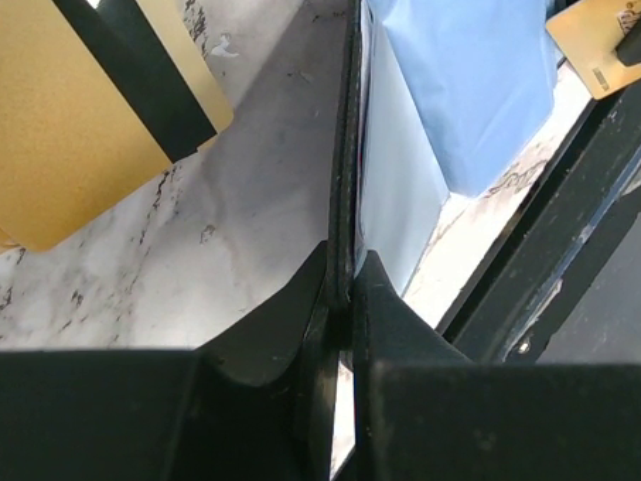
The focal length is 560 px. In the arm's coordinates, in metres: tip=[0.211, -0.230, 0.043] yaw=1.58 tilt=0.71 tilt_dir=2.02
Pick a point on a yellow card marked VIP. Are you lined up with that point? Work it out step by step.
Yellow card marked VIP: pixel (589, 30)
Where the gripper would land, going straight down: (287, 212)
Offset right in the image ≈ 0.124 m
Offset up in the image ≈ 0.035 m
Image right, in the arm's axes = (cos(yaw), sin(yaw)) = (cos(1.58), sin(1.58)) = (-0.009, 1.000)
Image up, in the arm's axes = (-sin(yaw), cos(yaw)) = (-1.000, -0.009)
Move = offset right × image right + offset up × image up = 0.124 × (-0.009, 1.000) + 0.035 × (-1.000, -0.009) = (-0.036, 0.124) m
Target = tip + move = (0.211, -0.230) + (-0.036, 0.124) = (0.175, -0.106) m
Distance to move = √((-0.036)² + 0.124²) = 0.129 m
Lined up (within 0.02 m)? 0.129 ≥ 0.02, so no
